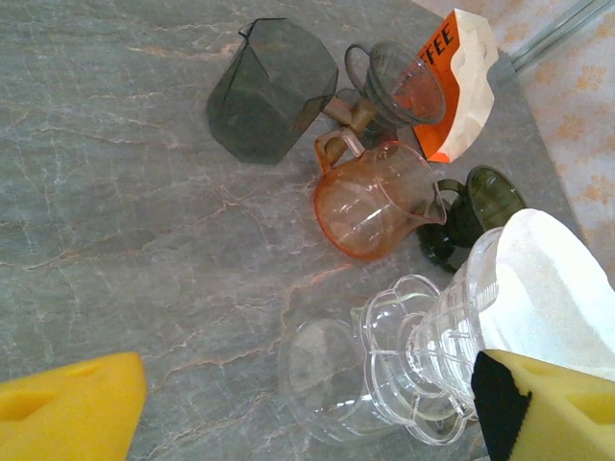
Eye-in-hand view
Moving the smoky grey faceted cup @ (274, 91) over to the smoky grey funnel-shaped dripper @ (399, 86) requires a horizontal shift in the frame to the right.
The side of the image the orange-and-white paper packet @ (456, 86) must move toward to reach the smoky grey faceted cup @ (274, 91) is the left.
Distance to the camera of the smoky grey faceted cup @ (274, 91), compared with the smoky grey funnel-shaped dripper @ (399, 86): closer.
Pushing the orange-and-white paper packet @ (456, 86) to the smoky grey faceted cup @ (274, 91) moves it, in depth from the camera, closer
